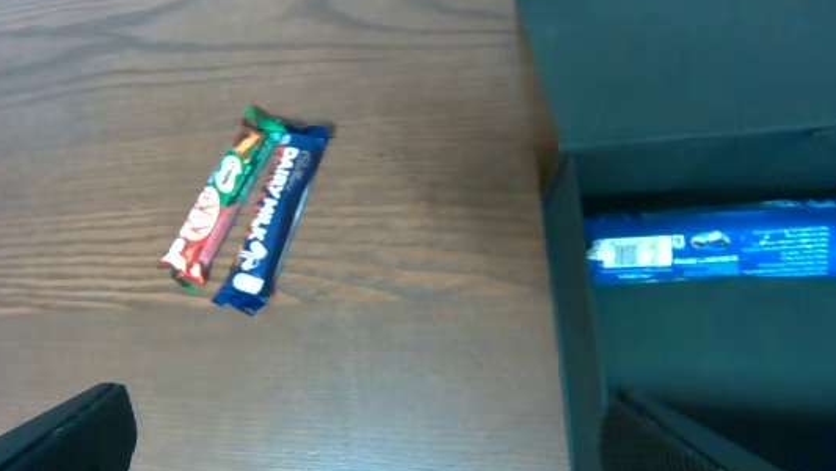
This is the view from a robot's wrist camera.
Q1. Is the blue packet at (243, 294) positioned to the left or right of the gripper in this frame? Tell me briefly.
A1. Left, no doubt.

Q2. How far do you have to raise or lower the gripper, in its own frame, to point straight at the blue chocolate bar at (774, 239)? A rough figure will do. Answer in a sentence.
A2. Move the gripper 5 centimetres down.

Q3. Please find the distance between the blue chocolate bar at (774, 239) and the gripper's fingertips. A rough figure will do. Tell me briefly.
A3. Estimated at 29 centimetres.

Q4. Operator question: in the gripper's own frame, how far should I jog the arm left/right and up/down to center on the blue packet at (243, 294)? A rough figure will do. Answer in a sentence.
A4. Move the gripper 8 centimetres left and 12 centimetres down.

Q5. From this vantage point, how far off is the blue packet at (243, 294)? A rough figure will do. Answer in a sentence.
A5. I'd say 35 centimetres.

